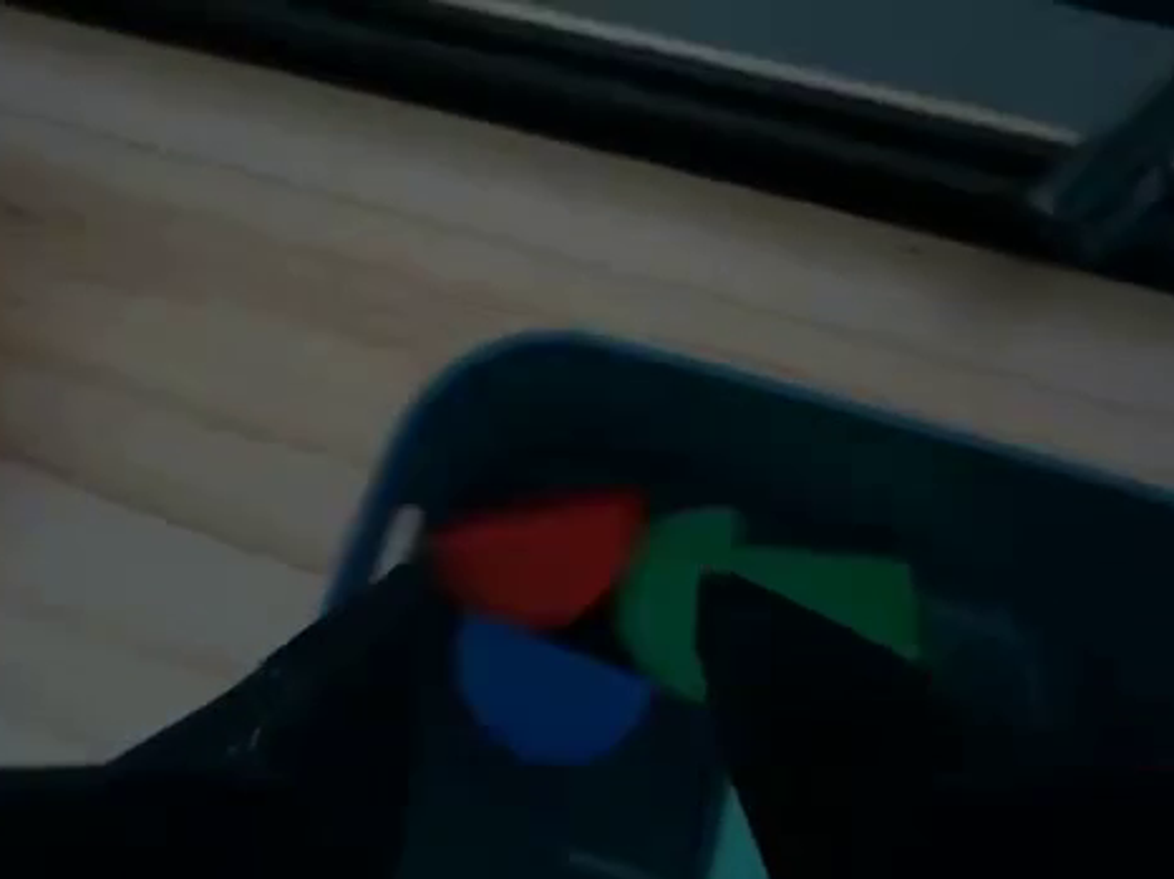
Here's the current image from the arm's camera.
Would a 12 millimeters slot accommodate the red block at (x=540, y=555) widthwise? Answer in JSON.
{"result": false}
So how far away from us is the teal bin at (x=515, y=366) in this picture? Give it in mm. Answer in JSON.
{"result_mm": 146}
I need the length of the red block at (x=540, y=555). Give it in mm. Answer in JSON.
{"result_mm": 39}
